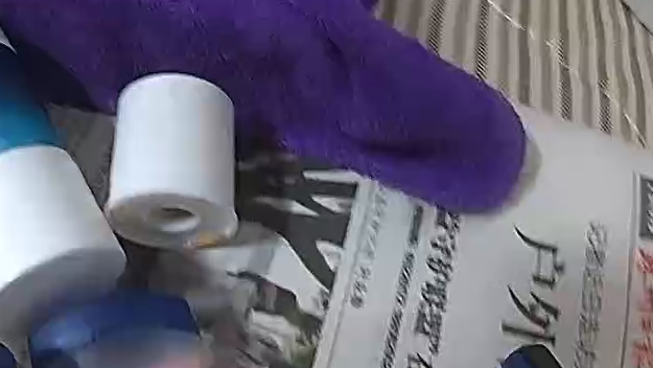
Horizontally speaking, does the white paper roll need to move left or right to be in the middle of the image?
=> Right.
Left or right: in which direction does the blue lid need to move to be horizontally centred, with the camera kept still?
=> Right.
To reach the blue lid, which vertical direction in the picture must the white paper roll travel?
=> Down.
With the gripper camera view in mind, would the white paper roll be wider than 0.06 m? Reply YES or NO.
=> NO.
